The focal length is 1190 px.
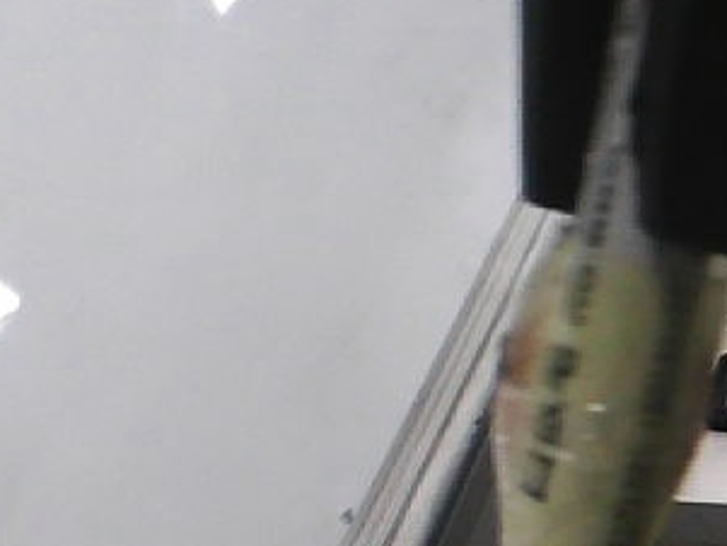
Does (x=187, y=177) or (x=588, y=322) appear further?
(x=187, y=177)

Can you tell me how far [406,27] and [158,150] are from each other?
0.10 meters

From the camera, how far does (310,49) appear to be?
0.39 meters

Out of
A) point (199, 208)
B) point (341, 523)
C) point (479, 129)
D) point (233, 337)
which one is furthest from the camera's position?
point (479, 129)

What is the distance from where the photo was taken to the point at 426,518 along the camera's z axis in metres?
0.29

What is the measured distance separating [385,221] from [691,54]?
234 millimetres

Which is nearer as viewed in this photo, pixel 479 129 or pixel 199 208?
pixel 199 208

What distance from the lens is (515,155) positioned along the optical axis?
14.65 inches

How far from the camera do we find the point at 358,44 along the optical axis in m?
0.39

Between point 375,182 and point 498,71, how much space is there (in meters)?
0.07

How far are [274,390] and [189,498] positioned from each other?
37 mm

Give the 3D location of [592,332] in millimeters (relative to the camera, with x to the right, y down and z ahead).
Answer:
(26, 7, 131)

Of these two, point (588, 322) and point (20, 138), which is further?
point (20, 138)

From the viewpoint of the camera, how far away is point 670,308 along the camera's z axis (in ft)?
0.42

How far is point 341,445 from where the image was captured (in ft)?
0.99

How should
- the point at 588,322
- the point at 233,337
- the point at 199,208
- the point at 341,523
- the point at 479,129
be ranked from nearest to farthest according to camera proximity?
the point at 588,322
the point at 341,523
the point at 233,337
the point at 199,208
the point at 479,129

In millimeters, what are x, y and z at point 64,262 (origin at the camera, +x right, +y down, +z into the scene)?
(-78, -3, 323)

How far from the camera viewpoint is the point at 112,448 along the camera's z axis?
292mm

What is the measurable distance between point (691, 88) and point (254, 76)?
270 millimetres

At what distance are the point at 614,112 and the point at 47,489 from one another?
0.19m

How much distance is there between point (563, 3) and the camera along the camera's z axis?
0.452 feet

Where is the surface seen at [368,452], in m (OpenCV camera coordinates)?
(0.001, 0.046, 0.300)

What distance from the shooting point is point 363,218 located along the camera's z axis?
34.8cm
